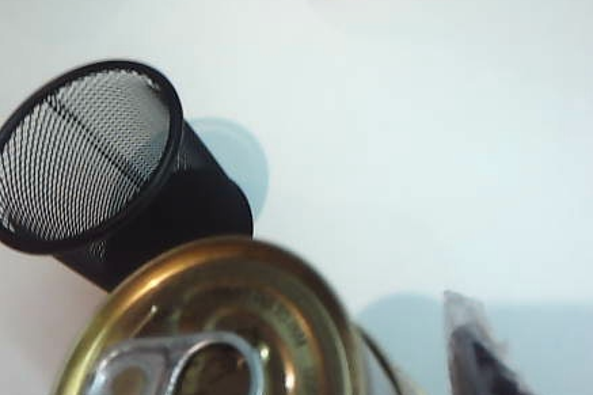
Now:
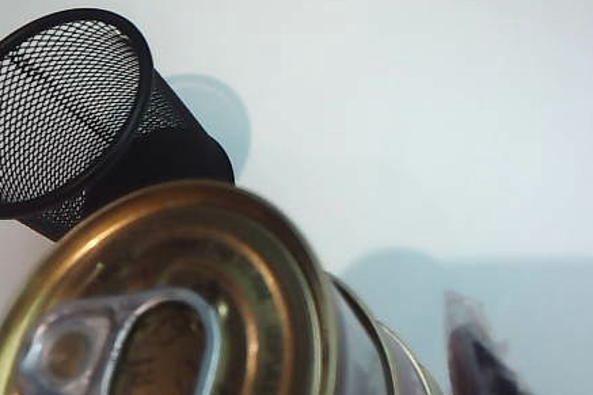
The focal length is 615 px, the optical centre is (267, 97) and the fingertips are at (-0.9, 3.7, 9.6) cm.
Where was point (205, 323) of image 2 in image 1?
[250, 364]
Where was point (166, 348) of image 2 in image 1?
[214, 384]
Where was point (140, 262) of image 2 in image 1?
[189, 307]
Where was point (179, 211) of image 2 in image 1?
[224, 263]
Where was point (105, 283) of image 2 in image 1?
[158, 324]
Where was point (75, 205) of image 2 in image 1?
[107, 244]
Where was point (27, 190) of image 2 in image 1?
[61, 229]
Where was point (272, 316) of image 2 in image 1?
[307, 360]
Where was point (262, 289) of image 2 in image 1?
[298, 336]
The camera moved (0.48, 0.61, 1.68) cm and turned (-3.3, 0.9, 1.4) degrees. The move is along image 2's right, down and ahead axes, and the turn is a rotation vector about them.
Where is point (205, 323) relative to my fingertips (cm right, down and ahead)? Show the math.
Same point in image 1: (250, 364)
Lens distortion: small
With the camera's turn undone = (250, 364) rotated by (3.3, -0.9, -1.4) degrees = (247, 323)
Disparity in x = 247 − 205 = 42 px
Pixels from centre = 247 − 267 = -20 px
Depth = (focal length × move right − pixels from centre × move ahead) / disparity = (615 × 0.48 − (-20) × 1.68) / 42 = (295.2 − (-33.6)) / 42 = 328.8 / 42 = 7.8 cm
Right of the camera = (x − centre x) × depth / focal length = (205 − 267) × 7.8 / 615 = -0.8 cm
Down from the camera = (y − centre y) × depth / focal length = (323 − 97) × 7.8 / 615 = 2.9 cm
From the fingertips = (right, down, depth) − fingertips = (-0.8, 2.9, 7.8) − (-0.9, 3.7, 9.6) = (0.1, -0.8, -1.8) cm
Is that point where the fingertips would close? maybe
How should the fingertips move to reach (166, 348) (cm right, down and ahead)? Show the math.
Same point in image 1: (214, 384)
Lens distortion: small
With the camera's turn undone = (214, 384) rotated by (3.3, -0.9, -1.4) degrees = (212, 344)
Disparity in x = 212 − 166 = 46 px
Pixels from centre = 212 − 267 = -55 px
Depth = (focal length × move right − pixels from centre × move ahead) / disparity = (615 × 0.48 − (-55) × 1.68) / 46 = (295.2 − (-92.4)) / 46 = 387.6 / 46 = 8.4 cm
Right of the camera = (x − centre x) × depth / focal length = (166 − 267) × 8.4 / 615 = -1.4 cm
Down from the camera = (y − centre y) × depth / focal length = (348 − 97) × 8.4 / 615 = 3.4 cm
From the fingertips = (right, down, depth) − fingertips = (-1.4, 3.4, 8.4) − (-0.9, 3.7, 9.6) = (-0.5, -0.3, -1.2) cm
Is that point where the fingertips would close? yes
